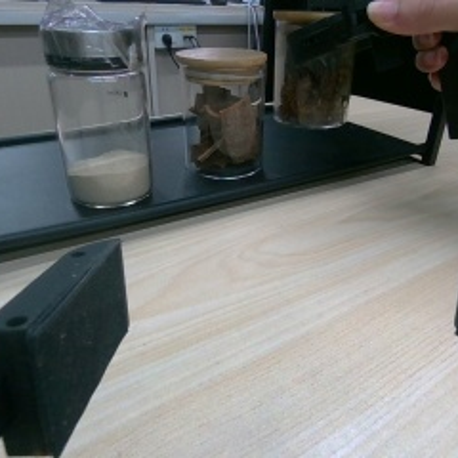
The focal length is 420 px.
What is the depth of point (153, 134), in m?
0.415
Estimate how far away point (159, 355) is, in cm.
17.5
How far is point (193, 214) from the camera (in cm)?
29.1
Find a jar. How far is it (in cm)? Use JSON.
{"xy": [222, 71], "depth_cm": 28.2}
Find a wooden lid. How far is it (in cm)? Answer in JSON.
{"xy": [199, 58], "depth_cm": 28.7}
